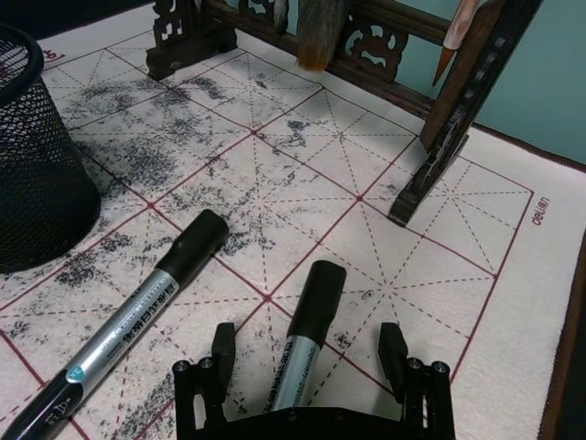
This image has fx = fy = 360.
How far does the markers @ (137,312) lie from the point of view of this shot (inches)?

About 6.9 in.

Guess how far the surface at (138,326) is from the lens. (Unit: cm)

About 17.6 cm.

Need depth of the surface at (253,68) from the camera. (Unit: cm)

Roughly 35.8 cm.

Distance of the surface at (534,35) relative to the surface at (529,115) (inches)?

Just about 2.5 in.

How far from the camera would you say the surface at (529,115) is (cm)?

It's roughly 30.7 cm from the lens.

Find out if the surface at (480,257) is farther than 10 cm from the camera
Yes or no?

yes

